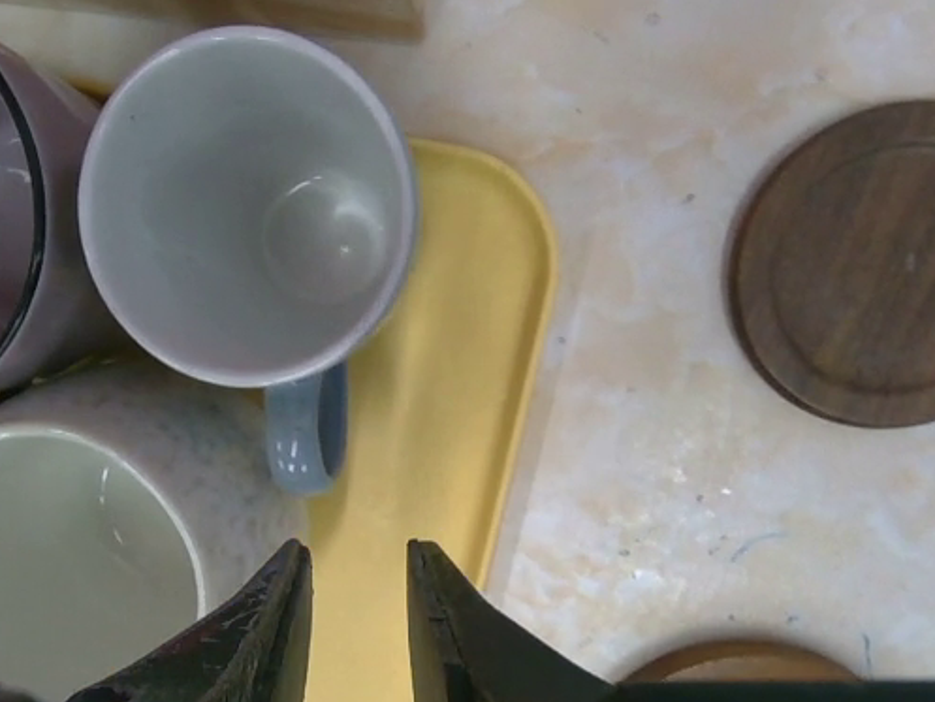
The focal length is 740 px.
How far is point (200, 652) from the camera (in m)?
0.087
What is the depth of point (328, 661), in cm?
25.5
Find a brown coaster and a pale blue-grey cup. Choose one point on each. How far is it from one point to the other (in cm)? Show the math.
Brown coaster: at (856, 251), depth ≈ 20.5 cm
Pale blue-grey cup: at (251, 204), depth ≈ 20.0 cm
Gap in the image plane ≈ 17.0 cm
Depth gap = 20.5 - 20.0 = 0.5 cm
Straight-line distance = sqrt(gap in the image plane^2 + depth gap^2) = sqrt(17.0^2 + 0.5^2) = 17.0 cm
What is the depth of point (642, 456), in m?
0.230
